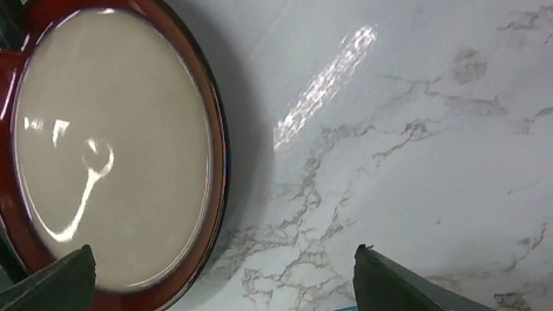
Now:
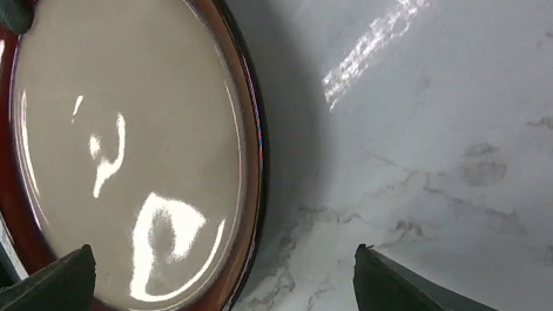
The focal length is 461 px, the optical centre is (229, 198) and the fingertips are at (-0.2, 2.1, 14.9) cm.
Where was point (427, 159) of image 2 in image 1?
[426, 70]
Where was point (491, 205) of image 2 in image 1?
[478, 96]
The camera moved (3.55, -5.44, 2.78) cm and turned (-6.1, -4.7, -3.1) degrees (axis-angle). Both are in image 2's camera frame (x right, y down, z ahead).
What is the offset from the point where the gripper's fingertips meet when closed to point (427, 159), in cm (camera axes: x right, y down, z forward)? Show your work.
Match in image 1: (426, 70)
Lens distortion: small
With the camera's turn undone = (426, 70) rotated by (6.1, 4.7, 3.1) degrees = (489, 22)
Disparity in y = 22 - 159 = -137 px
Pixels from centre = 22 - 198 = -176 px
Depth = (focal length × move down - pixels from centre × move ahead) / disparity = (461 × (-5.44) - (-176) × 2.78) / (-137) = (-2507.84 - (-489.28)) / (-137) = -2018.56 / (-137) = 14.7 cm
Right of the camera = (x - centre x) × depth / focal length = (427 - 229) × 14.7 / 461 = 6.3 cm
Down from the camera = (y - centre y) × depth / focal length = (159 - 198) × 14.7 / 461 = -1.2 cm
From the fingertips = (right, down, depth) - fingertips = (6.3, -1.2, 14.7) - (-0.2, 2.1, 14.9) = (6.5, -3.3, -0.2) cm
Is that point where the fingertips would close? no
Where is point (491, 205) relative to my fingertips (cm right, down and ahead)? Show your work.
Match in image 1: (478, 96)
Lens distortion: small
With the camera's turn undone = (478, 96) rotated by (6.1, 4.7, 3.1) degrees = (545, 52)
Disparity in y = 52 - 205 = -153 px
Pixels from centre = 52 - 198 = -146 px
Depth = (focal length × move down - pixels from centre × move ahead) / disparity = (461 × (-5.44) - (-146) × 2.78) / (-153) = (-2507.84 - (-405.88)) / (-153) = -2101.96 / (-153) = 13.7 cm
Right of the camera = (x - centre x) × depth / focal length = (491 - 229) × 13.7 / 461 = 7.8 cm
Down from the camera = (y - centre y) × depth / focal length = (205 - 198) × 13.7 / 461 = 0.2 cm
From the fingertips = (right, down, depth) - fingertips = (7.8, 0.2, 13.7) - (-0.2, 2.1, 14.9) = (8.0, -1.9, -1.2) cm
Is that point where the fingertips would close? no
